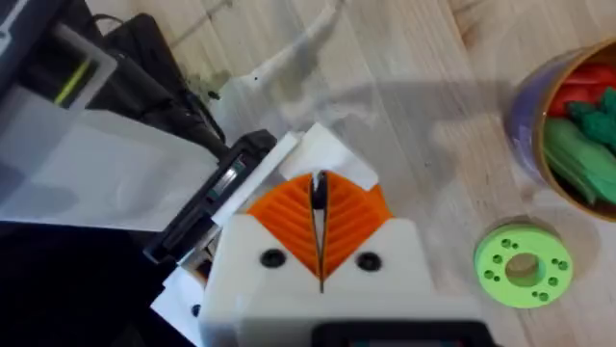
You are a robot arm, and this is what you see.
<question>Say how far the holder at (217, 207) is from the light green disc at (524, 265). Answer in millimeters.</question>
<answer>About 337 millimeters.</answer>
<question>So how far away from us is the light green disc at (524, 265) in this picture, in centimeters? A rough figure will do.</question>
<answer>Maybe 37 centimeters.</answer>
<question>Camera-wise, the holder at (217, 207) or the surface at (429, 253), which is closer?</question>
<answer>The holder at (217, 207) is nearer the lens.</answer>
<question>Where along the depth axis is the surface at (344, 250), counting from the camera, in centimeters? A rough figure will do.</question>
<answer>About 12 centimeters.</answer>
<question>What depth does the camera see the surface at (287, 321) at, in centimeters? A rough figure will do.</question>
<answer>Somewhere near 9 centimeters.</answer>
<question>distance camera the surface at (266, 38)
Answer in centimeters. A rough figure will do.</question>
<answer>About 38 centimeters from the camera.</answer>
